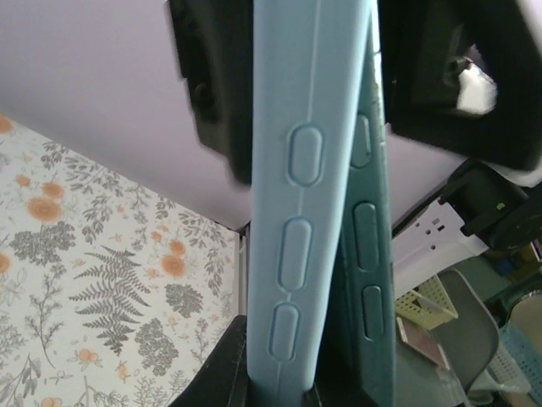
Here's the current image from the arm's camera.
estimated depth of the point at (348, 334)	2.6 inches.
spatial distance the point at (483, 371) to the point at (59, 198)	42.0 inches.
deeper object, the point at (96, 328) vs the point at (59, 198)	The point at (59, 198).
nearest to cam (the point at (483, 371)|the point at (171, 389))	The point at (171, 389).
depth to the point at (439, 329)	38.0 inches.
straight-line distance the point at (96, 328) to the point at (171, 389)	4.5 inches.
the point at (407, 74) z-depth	4.7 inches.
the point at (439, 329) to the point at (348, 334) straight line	41.0 inches.
